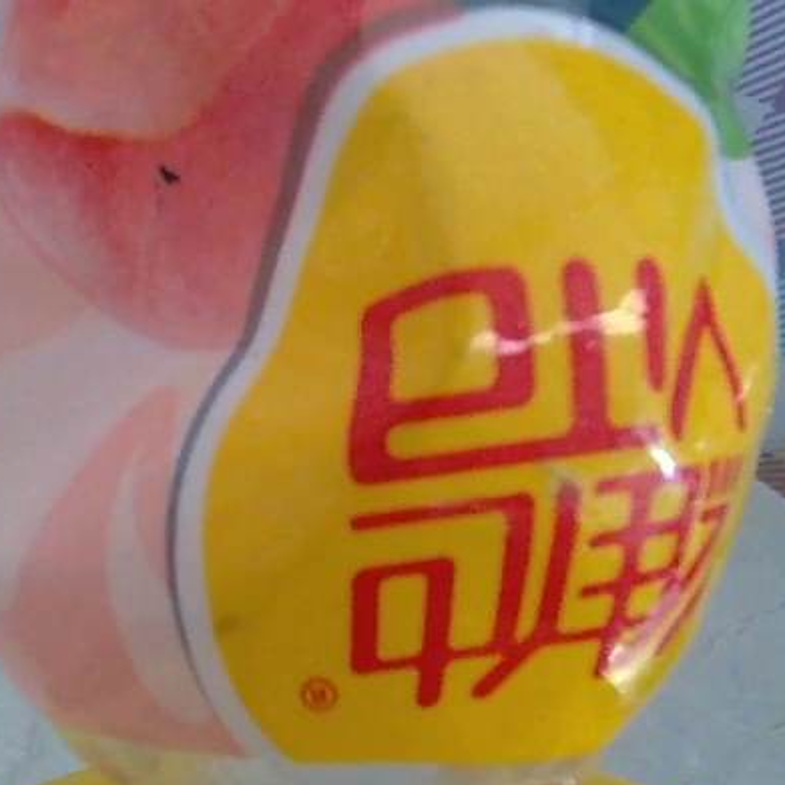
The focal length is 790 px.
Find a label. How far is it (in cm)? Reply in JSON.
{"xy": [470, 456], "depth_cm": 5.1}
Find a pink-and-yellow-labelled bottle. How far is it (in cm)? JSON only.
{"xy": [346, 330], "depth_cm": 5.1}
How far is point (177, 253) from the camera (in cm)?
5.4
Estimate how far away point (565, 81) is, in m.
0.052
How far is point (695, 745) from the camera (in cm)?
50.9
